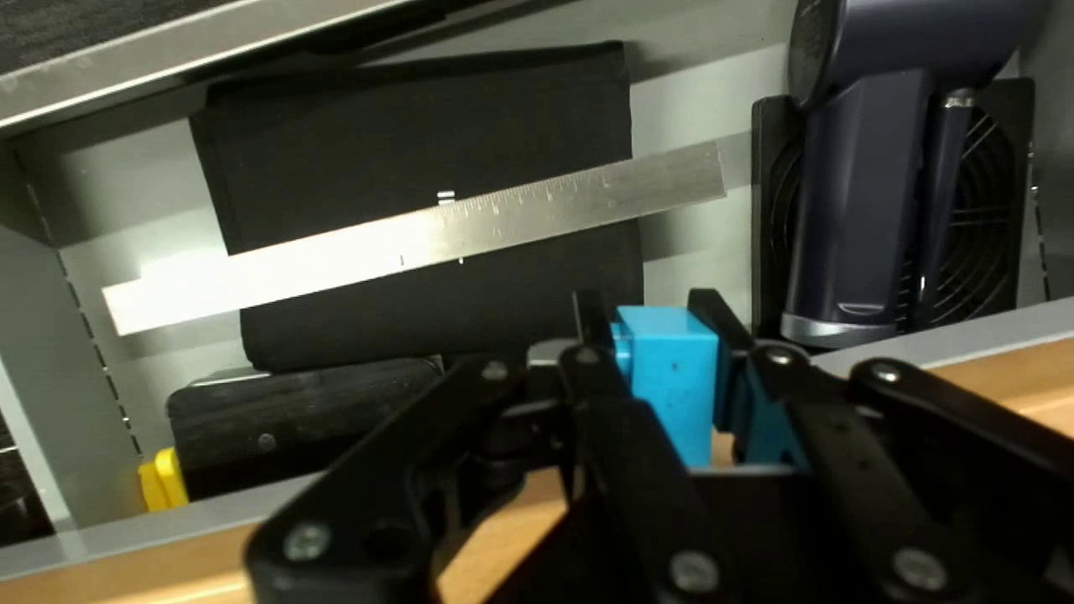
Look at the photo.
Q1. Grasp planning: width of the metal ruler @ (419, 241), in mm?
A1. approximately 27mm

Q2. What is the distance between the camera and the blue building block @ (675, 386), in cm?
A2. approximately 14.1cm

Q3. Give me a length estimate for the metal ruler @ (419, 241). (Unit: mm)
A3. approximately 305mm

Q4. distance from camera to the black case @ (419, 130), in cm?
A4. approximately 29.3cm

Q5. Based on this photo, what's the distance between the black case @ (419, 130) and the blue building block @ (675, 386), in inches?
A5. approximately 8.0in

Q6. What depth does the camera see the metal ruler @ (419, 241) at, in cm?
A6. approximately 29.6cm

